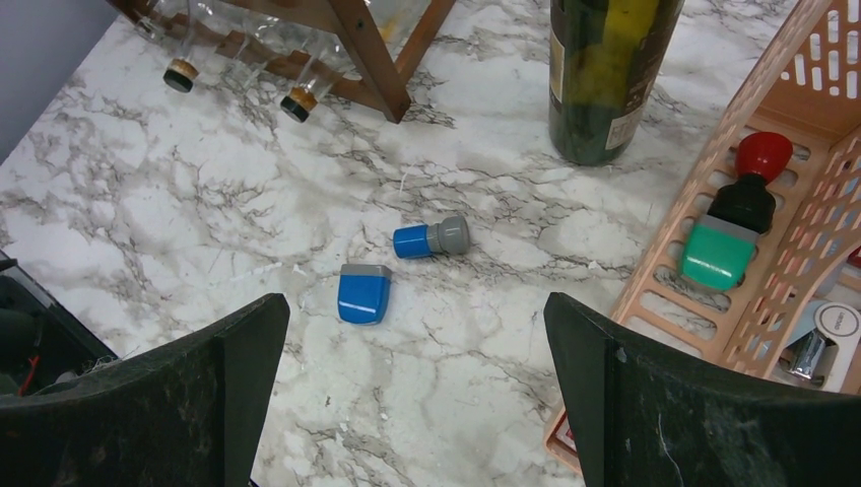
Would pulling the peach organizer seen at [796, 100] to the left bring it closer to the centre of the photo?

Yes

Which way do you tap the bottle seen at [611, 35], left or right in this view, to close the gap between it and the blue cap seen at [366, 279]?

Left

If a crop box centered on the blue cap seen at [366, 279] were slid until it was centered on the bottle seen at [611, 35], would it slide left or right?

Right

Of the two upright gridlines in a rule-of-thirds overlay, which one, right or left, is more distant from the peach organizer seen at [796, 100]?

Left

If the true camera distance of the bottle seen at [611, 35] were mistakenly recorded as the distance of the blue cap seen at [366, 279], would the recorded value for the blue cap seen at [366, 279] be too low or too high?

Too low

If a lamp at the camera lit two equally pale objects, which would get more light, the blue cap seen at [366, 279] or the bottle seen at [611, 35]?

The bottle

